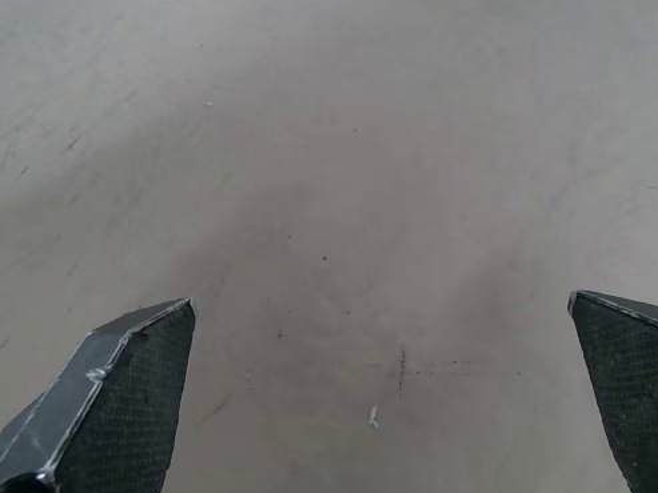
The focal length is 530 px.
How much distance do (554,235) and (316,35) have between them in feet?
0.338

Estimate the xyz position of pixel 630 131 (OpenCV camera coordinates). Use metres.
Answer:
(0.091, -0.035, 0.158)

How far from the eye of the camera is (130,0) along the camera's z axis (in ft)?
0.621

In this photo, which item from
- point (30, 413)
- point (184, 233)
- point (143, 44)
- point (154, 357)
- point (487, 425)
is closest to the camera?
point (30, 413)

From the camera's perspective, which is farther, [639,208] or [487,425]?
[639,208]

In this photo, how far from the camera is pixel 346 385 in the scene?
114 mm

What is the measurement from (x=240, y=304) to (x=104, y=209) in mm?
48

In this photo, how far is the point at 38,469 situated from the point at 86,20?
172 millimetres

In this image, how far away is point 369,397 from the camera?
0.113 meters

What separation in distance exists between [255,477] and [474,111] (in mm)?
121

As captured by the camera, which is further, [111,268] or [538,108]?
[538,108]

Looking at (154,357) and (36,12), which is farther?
(36,12)

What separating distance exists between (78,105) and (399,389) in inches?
5.01

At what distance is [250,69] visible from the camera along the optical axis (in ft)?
0.559

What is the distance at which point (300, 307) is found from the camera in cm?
12.5

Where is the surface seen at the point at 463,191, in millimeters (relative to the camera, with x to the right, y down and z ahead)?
(37, -15, 144)

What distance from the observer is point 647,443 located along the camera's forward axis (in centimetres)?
7.6

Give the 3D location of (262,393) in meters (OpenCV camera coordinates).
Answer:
(-0.014, 0.032, 0.112)

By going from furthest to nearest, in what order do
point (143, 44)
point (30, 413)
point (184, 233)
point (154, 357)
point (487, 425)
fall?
point (143, 44), point (184, 233), point (487, 425), point (154, 357), point (30, 413)

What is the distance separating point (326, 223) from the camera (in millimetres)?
138

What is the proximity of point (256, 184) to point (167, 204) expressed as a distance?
0.024 metres

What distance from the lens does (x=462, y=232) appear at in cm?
13.7

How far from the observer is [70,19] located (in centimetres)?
18.3
